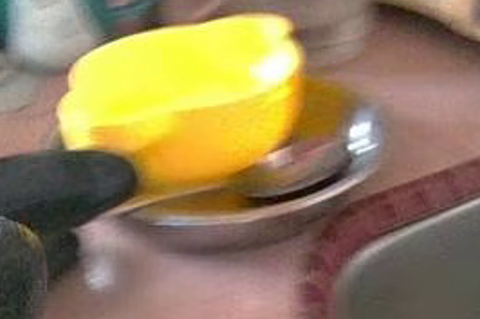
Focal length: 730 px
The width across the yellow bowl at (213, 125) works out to 109 millimeters.
